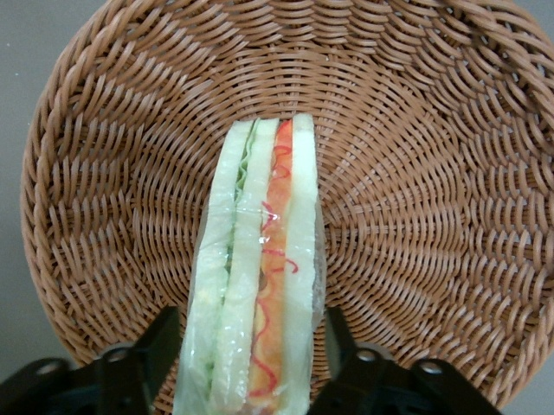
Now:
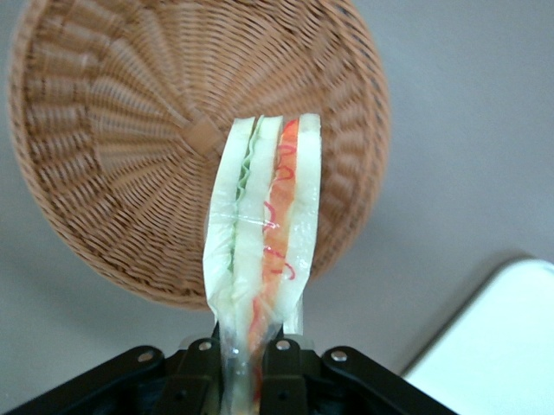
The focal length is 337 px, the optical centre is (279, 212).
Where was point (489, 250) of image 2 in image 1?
out of view
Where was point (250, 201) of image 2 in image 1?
moved
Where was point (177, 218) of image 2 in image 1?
hidden
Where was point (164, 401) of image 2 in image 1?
on the gripper
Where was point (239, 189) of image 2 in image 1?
moved
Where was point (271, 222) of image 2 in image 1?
moved
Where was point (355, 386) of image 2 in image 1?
on the gripper
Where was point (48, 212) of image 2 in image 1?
[53, 307]
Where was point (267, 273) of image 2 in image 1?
moved
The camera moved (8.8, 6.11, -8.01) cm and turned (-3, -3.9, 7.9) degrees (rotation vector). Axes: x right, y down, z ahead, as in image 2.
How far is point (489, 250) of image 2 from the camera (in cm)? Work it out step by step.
Match in image 1: out of view, so can't triangulate
Estimated depth ≈ 31.4 cm
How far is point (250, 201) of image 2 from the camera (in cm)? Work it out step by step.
Match in image 1: it moved, so can't triangulate
Estimated depth ≈ 14.5 cm
